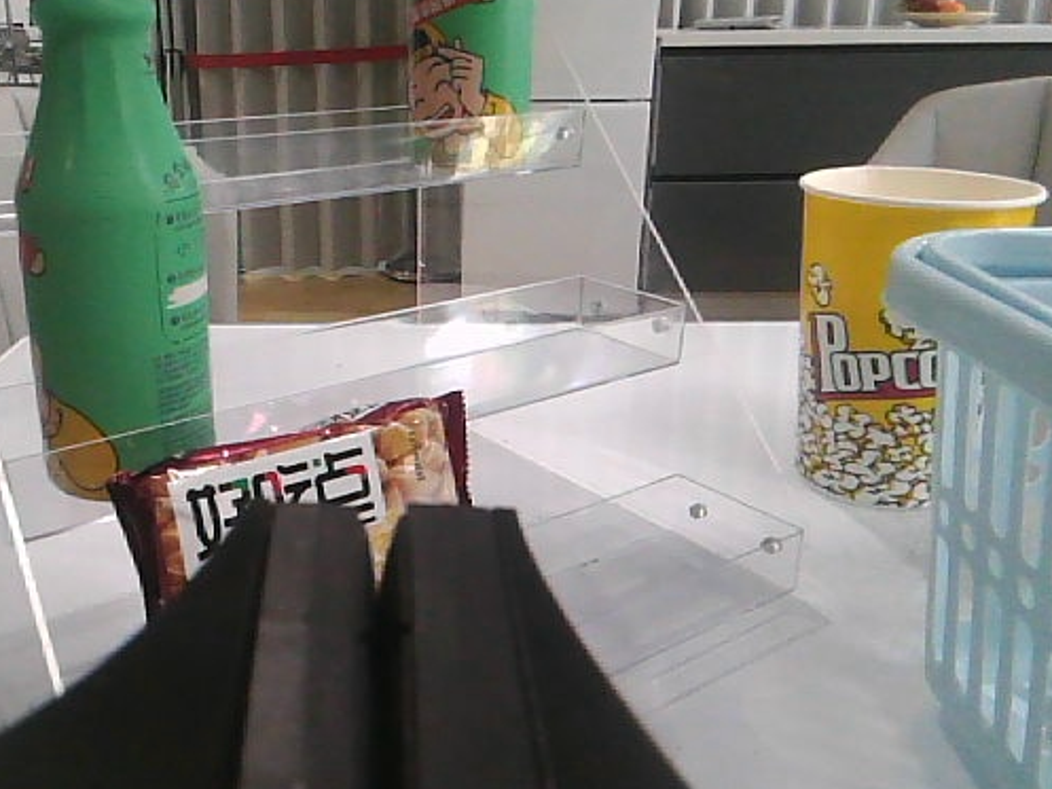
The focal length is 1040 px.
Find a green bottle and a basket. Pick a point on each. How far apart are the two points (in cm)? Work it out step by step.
Green bottle: pixel (111, 197), depth ≈ 35.6 cm
Basket: pixel (976, 288), depth ≈ 33.2 cm
Offset across the image ≈ 28.3 cm
Depth offset = 35.6 - 33.2 = 2.4 cm
Straight-line distance = √(offset across the image² + depth offset²) = √(28.3² + 2.4²) = 28.4 cm
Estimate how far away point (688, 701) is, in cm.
43.0
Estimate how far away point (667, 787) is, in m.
0.074
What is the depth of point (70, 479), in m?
0.373
